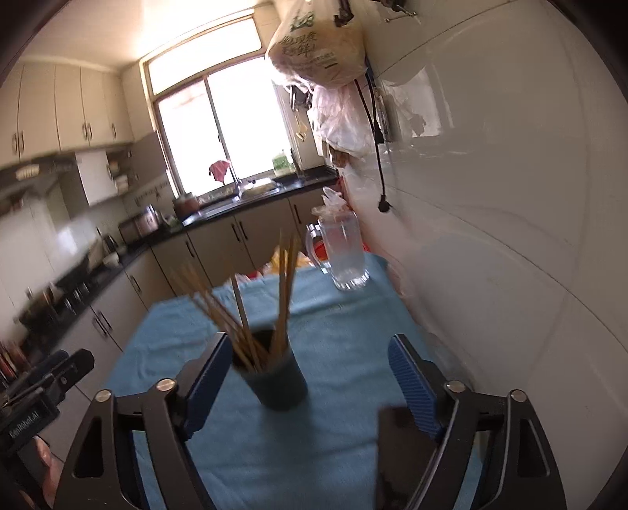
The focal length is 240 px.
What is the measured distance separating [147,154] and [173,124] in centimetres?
36.3

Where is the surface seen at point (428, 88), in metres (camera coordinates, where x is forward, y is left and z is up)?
(0.268, -0.192, 0.295)

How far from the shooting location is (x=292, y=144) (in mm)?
1741

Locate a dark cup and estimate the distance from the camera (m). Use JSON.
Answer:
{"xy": [279, 382], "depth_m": 0.272}

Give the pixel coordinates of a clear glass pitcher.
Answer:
(345, 254)

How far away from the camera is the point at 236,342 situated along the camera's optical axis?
11.58 inches

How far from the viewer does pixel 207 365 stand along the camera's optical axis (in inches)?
3.30

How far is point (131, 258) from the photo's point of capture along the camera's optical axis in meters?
1.284

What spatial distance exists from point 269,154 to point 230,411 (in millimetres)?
1974

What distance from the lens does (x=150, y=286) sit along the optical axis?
4.656 ft

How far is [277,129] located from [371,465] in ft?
6.999

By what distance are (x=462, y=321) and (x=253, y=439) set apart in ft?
1.388

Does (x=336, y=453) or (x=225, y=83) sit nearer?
(x=336, y=453)

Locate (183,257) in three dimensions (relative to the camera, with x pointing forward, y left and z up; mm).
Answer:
(1572, 908, 96)

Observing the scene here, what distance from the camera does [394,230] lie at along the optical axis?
70.5 centimetres

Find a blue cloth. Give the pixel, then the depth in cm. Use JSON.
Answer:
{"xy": [345, 337], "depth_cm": 39.4}

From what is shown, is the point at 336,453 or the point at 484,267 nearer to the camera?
the point at 336,453

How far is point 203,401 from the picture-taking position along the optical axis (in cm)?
7.4

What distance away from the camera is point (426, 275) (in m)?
0.551

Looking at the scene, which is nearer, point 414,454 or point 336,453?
point 414,454

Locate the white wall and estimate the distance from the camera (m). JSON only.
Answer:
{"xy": [510, 235], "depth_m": 0.224}
